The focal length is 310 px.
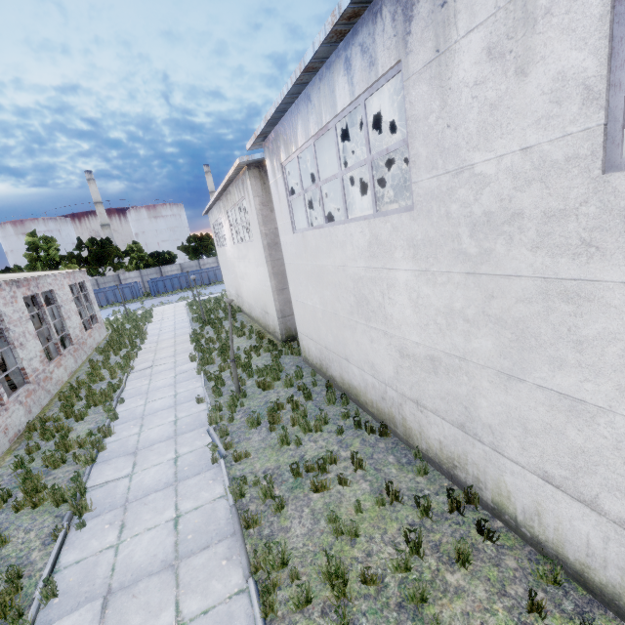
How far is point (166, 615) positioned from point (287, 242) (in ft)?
30.2

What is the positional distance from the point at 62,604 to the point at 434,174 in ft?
28.0

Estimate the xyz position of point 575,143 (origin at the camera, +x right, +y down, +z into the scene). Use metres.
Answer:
(2.43, -1.57, 2.89)

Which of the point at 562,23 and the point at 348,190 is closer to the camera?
the point at 562,23

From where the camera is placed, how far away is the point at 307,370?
37.9ft

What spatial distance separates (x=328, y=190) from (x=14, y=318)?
508 inches

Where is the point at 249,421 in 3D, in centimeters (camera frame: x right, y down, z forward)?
(-170, 294, 845)

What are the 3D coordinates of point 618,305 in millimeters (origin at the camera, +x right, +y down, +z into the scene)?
(2840, -68, 2898)

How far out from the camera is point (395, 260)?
18.6 feet

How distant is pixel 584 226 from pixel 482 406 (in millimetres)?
2793

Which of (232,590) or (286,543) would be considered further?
(286,543)

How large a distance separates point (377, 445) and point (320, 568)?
3023 millimetres

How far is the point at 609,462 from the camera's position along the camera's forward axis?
10.8ft

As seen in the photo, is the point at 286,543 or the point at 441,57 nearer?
the point at 441,57

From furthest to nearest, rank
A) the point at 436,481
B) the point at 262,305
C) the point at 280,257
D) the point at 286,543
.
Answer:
the point at 262,305
the point at 280,257
the point at 436,481
the point at 286,543

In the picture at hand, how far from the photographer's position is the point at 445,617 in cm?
388

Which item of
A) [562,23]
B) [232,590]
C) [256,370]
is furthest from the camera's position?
[256,370]

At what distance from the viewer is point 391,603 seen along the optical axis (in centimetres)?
412

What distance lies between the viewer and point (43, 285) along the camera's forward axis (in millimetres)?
15266

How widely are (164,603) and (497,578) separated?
4712 mm

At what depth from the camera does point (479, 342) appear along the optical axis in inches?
174

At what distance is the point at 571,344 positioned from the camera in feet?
11.0

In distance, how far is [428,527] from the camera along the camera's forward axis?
502 cm
